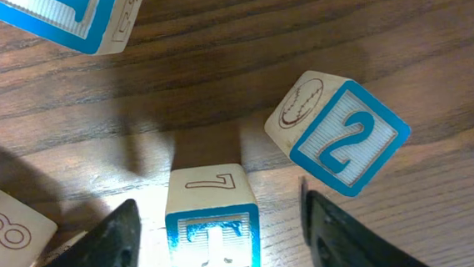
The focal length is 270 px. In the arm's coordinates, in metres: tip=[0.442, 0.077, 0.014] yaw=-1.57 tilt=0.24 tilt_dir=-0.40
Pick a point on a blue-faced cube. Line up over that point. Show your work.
Blue-faced cube: at (212, 211)
Spot straight below the gripper: (215, 219)
Error right in the image: about -0.002 m
Error up in the image: about 0.007 m
Image right, in the arm's axes = (cos(yaw), sin(yaw)) = (cos(-1.57), sin(-1.57)) = (0.001, -1.000)
Image up, in the arm's axes = (-sin(yaw), cos(yaw)) = (1.000, 0.001)
Move = error right * image right + error up * image up = -0.002 * (0.001, -1.000) + 0.007 * (1.000, 0.001) = (0.007, 0.002) m
Target = tip + move = (0.442, 0.077) + (0.007, 0.002) = (0.449, 0.079) m
Distance to move = sqrt(0.007^2 + 0.002^2) = 0.007 m
Lined up before the move (within 0.02 m)? 0.007 < 0.02, so yes
